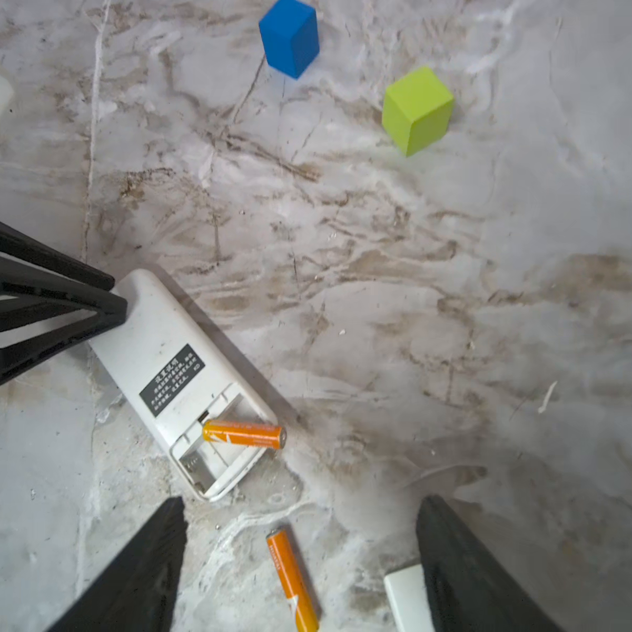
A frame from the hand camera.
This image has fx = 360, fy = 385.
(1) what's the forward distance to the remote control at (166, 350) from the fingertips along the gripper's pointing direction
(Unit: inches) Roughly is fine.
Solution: ~4 in
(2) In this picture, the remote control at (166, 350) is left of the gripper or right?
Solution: left
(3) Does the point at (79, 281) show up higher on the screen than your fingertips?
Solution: yes
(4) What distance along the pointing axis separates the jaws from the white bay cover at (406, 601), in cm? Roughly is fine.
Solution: ~3 cm
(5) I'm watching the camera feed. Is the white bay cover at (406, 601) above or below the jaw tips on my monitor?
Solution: below
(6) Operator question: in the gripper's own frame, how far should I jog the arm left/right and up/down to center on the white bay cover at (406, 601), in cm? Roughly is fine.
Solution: right 5 cm; down 10 cm
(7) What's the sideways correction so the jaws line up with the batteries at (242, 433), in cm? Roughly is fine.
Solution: left 3 cm
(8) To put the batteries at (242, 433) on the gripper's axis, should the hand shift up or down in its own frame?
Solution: down
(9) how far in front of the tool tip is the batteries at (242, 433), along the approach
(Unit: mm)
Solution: ~73 mm
